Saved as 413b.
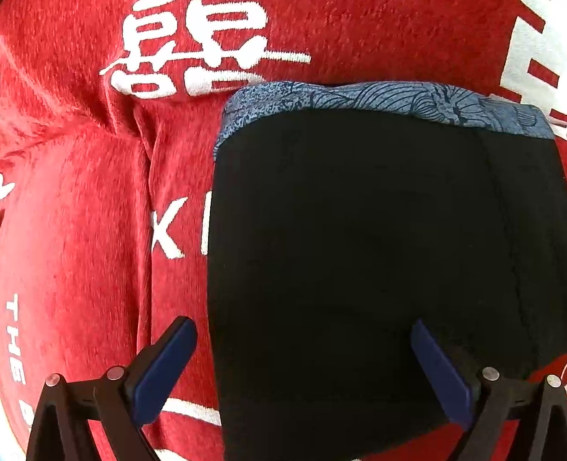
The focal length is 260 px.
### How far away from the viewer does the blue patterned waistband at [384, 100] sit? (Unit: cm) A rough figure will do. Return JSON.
{"estimate_cm": 11}

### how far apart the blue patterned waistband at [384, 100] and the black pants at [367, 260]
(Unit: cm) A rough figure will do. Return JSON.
{"estimate_cm": 8}

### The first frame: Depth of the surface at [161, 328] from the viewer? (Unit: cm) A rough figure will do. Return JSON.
{"estimate_cm": 17}

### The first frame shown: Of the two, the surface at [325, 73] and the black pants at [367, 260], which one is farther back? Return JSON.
{"estimate": "surface at [325, 73]"}

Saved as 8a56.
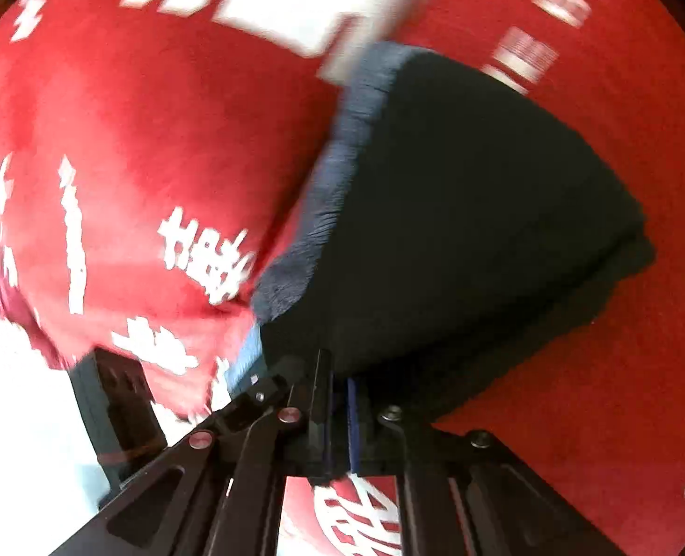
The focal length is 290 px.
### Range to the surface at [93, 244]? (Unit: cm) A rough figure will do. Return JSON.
{"estimate_cm": 31}

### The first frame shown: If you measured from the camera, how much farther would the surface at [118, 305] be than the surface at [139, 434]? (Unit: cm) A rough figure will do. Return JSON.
{"estimate_cm": 13}

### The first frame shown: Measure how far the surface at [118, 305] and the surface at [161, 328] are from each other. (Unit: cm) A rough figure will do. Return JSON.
{"estimate_cm": 5}

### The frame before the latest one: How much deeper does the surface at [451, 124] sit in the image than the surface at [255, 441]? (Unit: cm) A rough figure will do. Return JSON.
{"estimate_cm": 3}

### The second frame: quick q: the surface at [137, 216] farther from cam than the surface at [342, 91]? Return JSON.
{"estimate": true}

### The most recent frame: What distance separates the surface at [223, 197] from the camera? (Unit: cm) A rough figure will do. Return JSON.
{"estimate_cm": 26}

